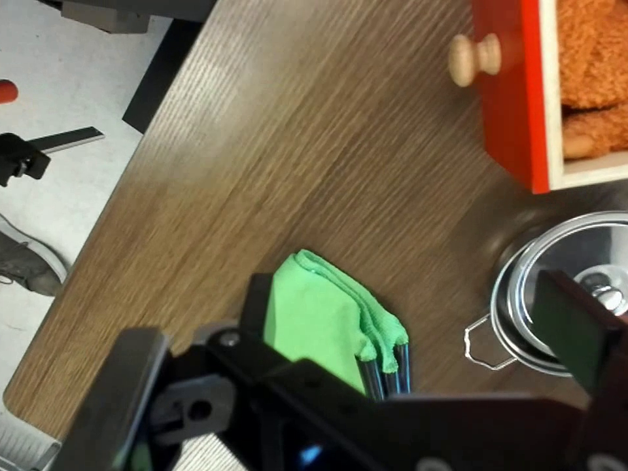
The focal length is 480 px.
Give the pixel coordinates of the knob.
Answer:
[610, 299]

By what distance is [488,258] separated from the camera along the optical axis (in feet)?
1.01

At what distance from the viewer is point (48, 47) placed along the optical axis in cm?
104.9

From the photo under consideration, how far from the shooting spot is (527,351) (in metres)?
0.29

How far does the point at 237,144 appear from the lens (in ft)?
0.98

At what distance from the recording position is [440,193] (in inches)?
11.66

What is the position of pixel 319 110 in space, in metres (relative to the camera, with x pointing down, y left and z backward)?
(-0.074, -0.003, -0.286)

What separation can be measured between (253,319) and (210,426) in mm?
28

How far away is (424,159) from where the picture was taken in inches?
11.40

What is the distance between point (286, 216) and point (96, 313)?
16.4 centimetres

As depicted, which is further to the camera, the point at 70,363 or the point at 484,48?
the point at 70,363

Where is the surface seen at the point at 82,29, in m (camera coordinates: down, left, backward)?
(-0.434, 0.488, -1.027)

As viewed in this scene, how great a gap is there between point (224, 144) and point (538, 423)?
253mm

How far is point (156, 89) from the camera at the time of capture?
3.378ft

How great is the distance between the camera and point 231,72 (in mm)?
284

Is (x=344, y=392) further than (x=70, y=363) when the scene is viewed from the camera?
No

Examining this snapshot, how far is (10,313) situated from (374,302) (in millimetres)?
1302

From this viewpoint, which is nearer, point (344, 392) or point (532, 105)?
point (344, 392)
